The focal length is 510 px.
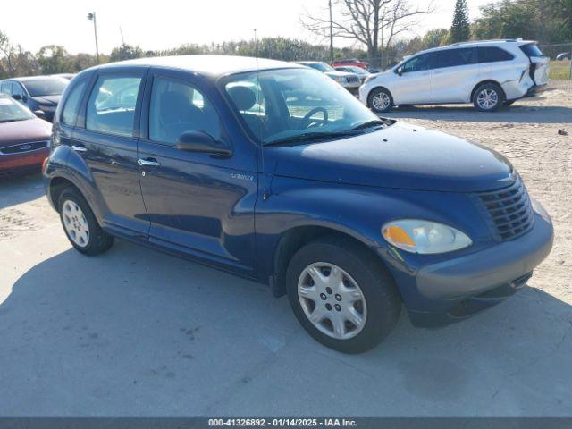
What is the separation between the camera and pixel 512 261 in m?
2.94

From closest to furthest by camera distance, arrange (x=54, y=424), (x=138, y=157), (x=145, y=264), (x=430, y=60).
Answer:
(x=54, y=424)
(x=138, y=157)
(x=145, y=264)
(x=430, y=60)

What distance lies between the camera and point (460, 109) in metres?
14.5

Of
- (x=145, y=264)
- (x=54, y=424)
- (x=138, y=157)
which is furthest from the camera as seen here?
(x=145, y=264)

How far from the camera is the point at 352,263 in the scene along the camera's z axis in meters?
2.99

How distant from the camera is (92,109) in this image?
15.4 feet

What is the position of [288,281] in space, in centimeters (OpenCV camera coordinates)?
(1, 44, 339)

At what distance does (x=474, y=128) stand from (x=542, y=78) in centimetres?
386

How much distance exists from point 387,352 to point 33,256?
12.7ft

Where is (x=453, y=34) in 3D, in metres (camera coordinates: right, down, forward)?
(16.85, -18.11, 51.56)

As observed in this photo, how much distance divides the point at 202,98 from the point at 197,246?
111 cm

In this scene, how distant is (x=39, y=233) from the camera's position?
601cm

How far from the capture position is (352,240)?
122 inches

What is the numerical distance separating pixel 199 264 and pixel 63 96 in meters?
2.42

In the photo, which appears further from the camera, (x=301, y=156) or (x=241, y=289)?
(x=241, y=289)

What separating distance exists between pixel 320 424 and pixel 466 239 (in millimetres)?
1281

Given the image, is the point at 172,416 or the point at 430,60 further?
the point at 430,60

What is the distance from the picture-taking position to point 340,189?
10.2ft

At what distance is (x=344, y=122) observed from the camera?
400cm

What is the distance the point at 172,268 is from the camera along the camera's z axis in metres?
4.77

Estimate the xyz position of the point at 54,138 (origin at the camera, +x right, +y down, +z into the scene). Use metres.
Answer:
(-2.31, -0.76, 5.11)

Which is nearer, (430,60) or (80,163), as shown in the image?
(80,163)

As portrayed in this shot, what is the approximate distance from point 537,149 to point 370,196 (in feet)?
21.2
